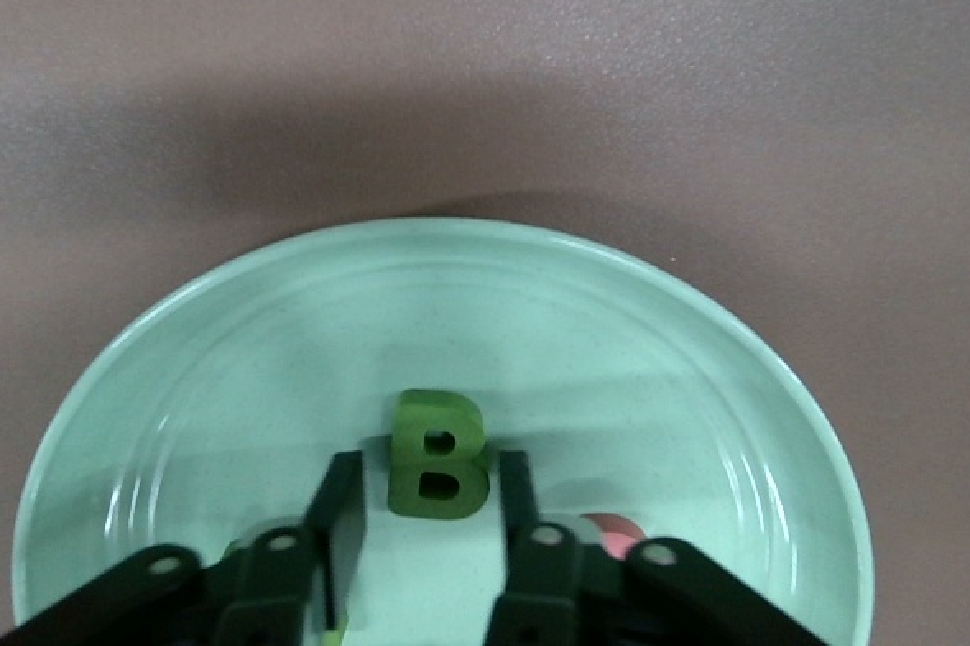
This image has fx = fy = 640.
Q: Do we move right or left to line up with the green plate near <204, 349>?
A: Looks like left.
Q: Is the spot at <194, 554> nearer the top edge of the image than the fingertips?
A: No.
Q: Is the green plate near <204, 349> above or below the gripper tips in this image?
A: In the image, the green plate near <204, 349> is above the gripper tips.
